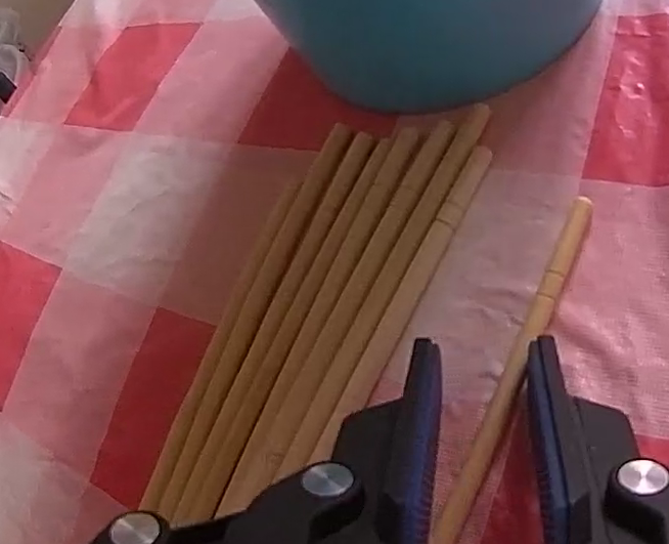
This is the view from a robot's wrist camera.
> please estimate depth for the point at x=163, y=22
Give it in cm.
Roughly 25.6 cm
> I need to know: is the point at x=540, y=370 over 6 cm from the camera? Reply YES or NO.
YES
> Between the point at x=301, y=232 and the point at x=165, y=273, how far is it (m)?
Roughly 0.048 m
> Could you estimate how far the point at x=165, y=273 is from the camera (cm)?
Roughly 18.7 cm
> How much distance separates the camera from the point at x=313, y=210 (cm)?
Roughly 17.2 cm
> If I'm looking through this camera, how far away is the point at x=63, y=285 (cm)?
Roughly 20.8 cm
